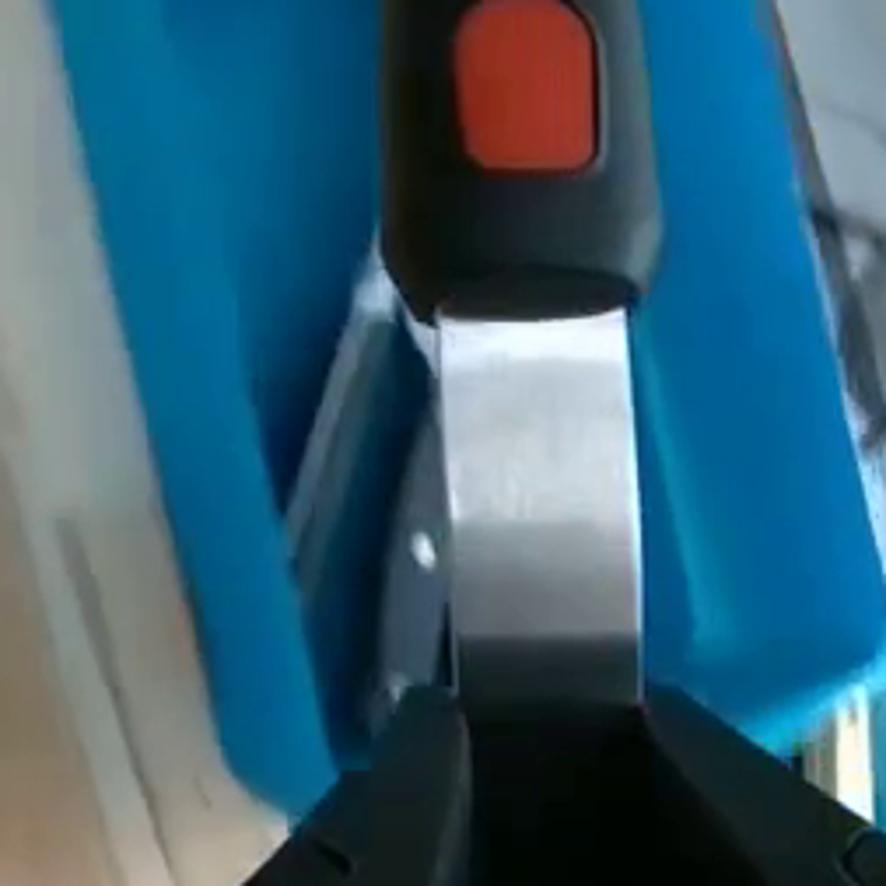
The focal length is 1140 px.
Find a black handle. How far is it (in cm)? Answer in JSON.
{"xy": [516, 152], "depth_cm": 9.9}
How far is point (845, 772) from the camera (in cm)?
34.1
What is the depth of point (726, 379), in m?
0.357
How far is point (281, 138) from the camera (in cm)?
31.0
